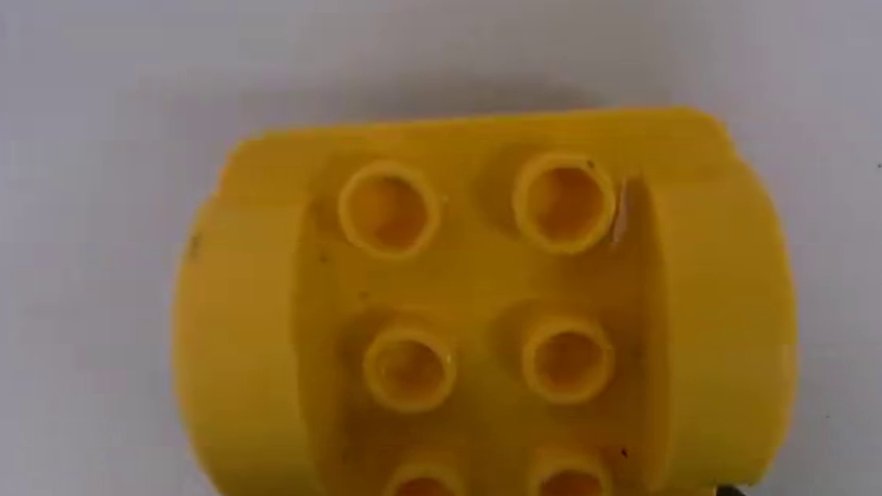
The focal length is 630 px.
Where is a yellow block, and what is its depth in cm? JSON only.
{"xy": [484, 276], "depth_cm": 6.3}
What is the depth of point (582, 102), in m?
0.079
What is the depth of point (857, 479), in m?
0.093
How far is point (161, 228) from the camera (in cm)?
9.1
